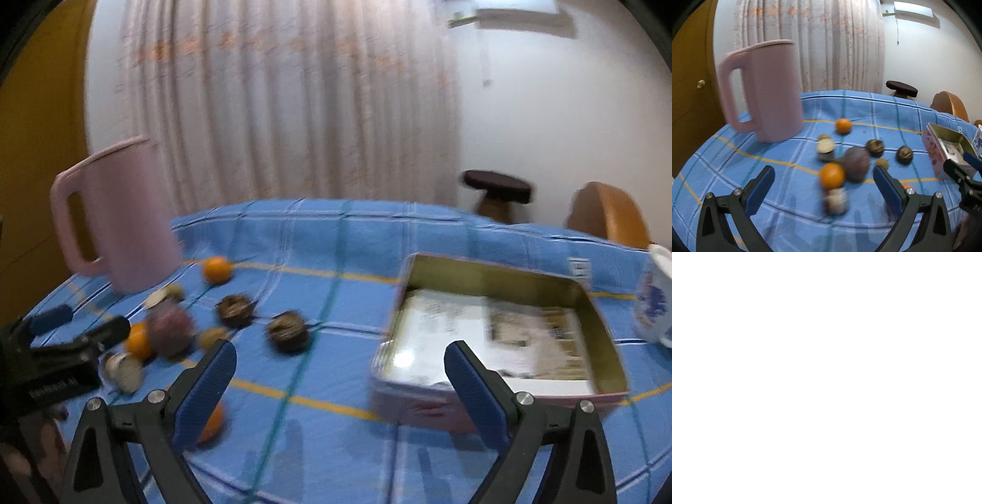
**What's the camera's distance to the table at <730, 170>? Tell me briefly.**
I'd estimate 174 millimeters.

**For my depth test, please say which of the pink jug at <765, 91> and the smaller orange at <843, 125> is the farther object. Tell me briefly.**
The smaller orange is the farther one.

**what depth is the large purple fruit at <856, 162> at
Tell me briefly.**
Close to 152 millimeters.

**quick q: the spot at pixel <804, 120> under 600 millimeters from the cam?**
Yes

